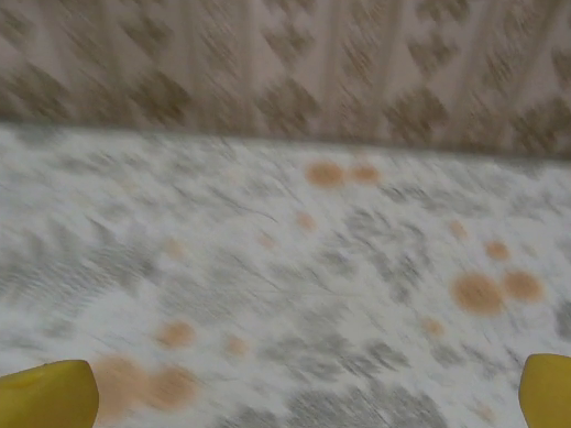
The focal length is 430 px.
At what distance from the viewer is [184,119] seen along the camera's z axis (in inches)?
19.75

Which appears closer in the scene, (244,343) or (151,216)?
(244,343)

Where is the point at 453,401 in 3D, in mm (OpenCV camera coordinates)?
(113, 126, 283)

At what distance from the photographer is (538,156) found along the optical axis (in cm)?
48.9

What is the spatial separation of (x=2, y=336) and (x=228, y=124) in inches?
11.85

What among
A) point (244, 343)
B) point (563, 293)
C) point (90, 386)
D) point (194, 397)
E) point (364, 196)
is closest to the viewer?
point (90, 386)

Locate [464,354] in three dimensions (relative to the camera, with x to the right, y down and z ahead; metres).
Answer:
(0.130, 0.102, 0.305)

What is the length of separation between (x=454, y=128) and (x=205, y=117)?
28.4 cm

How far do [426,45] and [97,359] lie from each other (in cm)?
39.3

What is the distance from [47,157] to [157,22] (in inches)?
7.02

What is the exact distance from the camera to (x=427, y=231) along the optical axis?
38.5cm

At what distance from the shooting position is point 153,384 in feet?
0.955

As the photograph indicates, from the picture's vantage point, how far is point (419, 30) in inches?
15.84

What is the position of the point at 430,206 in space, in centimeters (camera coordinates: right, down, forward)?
(14.0, -0.7, 40.8)

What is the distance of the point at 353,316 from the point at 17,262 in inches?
10.92

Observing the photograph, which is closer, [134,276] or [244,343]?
[244,343]

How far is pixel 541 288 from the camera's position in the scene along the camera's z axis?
344 millimetres

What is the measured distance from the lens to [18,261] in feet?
1.178

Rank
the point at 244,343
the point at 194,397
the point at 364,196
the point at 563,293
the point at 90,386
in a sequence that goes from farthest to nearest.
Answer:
the point at 364,196 > the point at 563,293 > the point at 244,343 > the point at 194,397 > the point at 90,386

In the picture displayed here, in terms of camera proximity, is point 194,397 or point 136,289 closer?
point 194,397

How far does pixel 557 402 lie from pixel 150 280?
0.313 m

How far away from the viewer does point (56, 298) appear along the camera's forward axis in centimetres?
33.6

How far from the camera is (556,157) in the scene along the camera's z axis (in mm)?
489
